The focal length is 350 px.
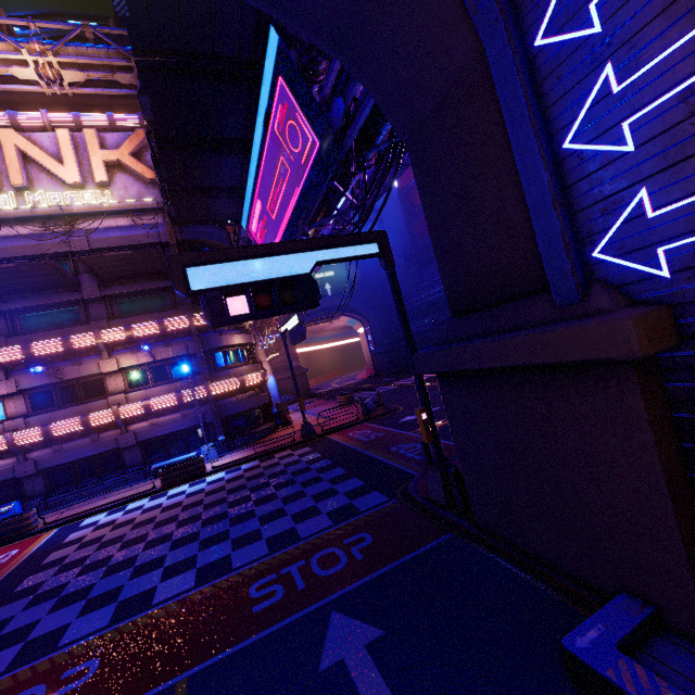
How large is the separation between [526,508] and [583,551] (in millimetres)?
987

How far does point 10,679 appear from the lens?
22.2 ft

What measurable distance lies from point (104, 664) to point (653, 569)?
30.2 feet

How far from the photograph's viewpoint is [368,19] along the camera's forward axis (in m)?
6.14

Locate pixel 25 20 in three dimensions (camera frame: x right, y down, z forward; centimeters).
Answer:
(-1705, -1734, 1841)

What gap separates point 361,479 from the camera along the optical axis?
1258 cm

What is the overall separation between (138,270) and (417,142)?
2052 cm

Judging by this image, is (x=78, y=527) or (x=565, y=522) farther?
(x=78, y=527)

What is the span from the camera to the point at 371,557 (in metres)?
7.69

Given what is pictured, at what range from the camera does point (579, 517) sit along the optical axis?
16.7 feet

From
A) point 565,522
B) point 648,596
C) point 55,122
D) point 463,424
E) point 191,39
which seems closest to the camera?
point 648,596

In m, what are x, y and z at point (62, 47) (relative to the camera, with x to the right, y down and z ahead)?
(-15.47, -16.30, 18.86)

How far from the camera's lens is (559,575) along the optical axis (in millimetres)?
5594

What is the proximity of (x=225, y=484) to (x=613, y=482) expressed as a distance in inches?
619

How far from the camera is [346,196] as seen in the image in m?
14.1

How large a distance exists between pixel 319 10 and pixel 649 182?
631 cm

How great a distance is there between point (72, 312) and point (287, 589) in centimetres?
2259

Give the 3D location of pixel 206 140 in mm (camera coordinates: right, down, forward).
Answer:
(-6608, -9720, 16328)

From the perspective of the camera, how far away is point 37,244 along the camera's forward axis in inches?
820

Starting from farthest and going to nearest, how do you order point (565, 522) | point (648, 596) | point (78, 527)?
point (78, 527), point (565, 522), point (648, 596)

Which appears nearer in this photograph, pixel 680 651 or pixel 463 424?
pixel 680 651

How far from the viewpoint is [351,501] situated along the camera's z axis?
10.9 meters

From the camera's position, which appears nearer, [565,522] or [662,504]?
[662,504]
